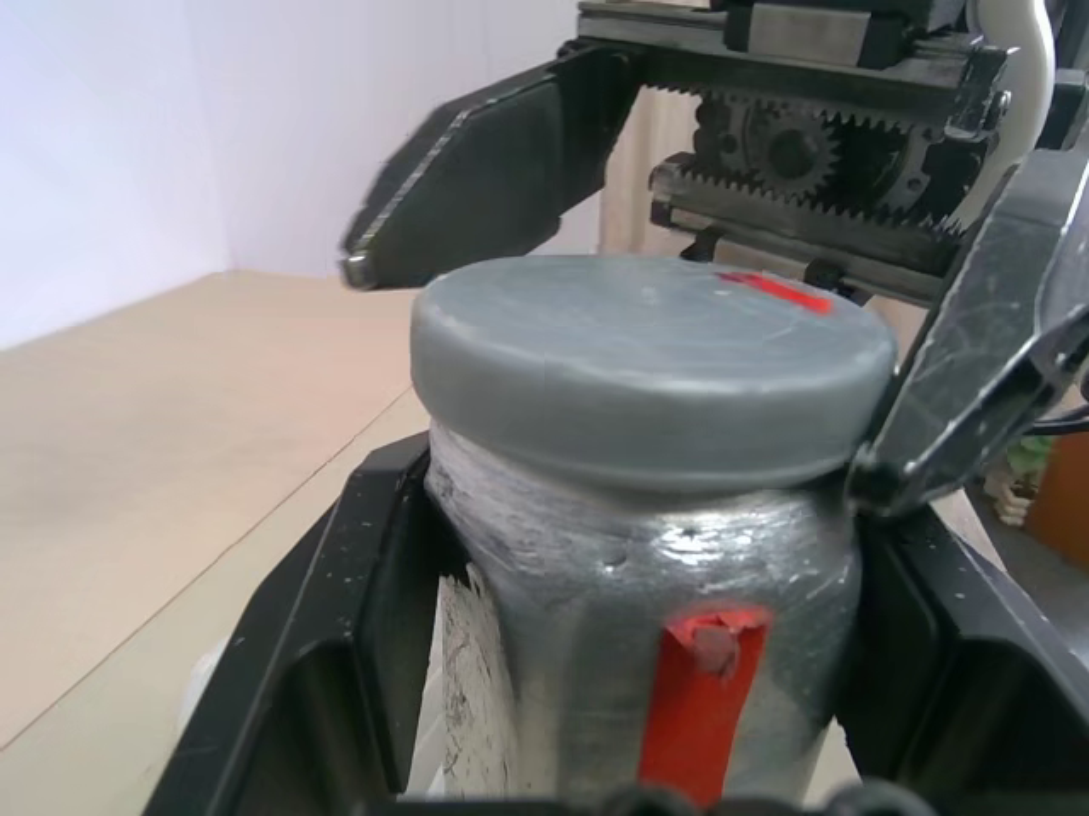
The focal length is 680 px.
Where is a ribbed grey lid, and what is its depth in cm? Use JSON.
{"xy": [633, 373], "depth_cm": 5.6}
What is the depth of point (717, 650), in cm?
6.1
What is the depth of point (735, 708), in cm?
6.5
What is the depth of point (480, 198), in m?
0.10
